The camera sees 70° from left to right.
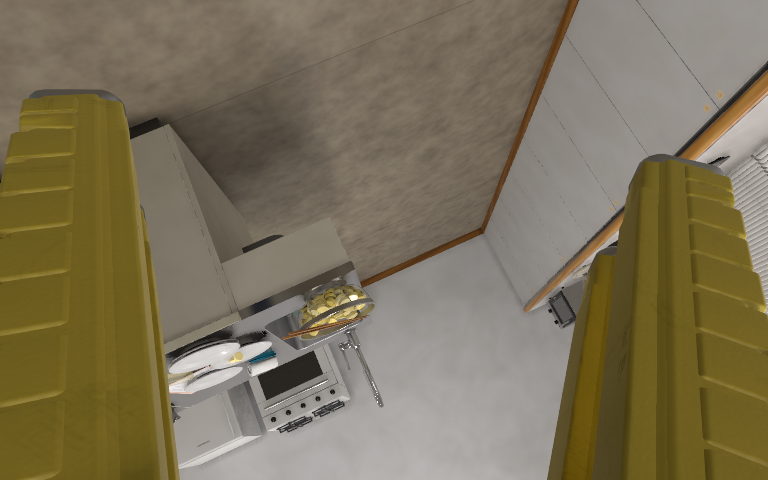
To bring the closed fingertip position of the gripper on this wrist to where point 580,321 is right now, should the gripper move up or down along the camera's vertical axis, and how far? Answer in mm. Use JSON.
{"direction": "down", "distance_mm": 32}

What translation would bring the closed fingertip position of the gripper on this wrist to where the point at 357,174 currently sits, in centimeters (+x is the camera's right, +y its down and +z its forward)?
(-14.1, -33.9, 281.6)

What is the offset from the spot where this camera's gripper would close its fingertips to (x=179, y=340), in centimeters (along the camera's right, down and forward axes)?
(-58.4, 29.9, 143.5)

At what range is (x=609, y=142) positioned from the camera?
2491mm

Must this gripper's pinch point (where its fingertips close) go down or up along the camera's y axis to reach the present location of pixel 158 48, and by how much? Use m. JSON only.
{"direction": "up", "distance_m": 0.553}

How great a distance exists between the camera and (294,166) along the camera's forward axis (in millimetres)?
2596

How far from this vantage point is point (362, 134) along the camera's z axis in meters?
2.60

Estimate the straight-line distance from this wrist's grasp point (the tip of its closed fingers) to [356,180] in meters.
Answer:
2.90

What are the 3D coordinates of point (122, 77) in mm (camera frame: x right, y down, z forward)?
(-790, -491, 1671)

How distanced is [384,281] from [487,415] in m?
1.42

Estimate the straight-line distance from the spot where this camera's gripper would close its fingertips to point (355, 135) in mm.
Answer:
2486

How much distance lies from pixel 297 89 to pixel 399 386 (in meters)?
3.15

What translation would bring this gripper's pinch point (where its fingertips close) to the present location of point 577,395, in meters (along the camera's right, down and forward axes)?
(0.040, 0.044, -0.032)

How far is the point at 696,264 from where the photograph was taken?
10.1 cm

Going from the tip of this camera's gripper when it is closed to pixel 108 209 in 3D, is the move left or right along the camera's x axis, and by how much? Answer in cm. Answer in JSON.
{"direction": "left", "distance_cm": 4.6}

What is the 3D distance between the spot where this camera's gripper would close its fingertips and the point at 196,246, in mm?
1641

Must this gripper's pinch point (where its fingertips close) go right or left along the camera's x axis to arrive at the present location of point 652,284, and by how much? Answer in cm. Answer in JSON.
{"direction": "right", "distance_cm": 4.8}

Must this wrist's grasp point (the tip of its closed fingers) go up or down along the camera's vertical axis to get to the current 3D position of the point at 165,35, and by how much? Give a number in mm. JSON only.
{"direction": "up", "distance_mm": 580}

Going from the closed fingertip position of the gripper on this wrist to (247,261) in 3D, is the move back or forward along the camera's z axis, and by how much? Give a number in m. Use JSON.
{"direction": "forward", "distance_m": 1.511}

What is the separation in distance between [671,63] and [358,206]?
1891 mm
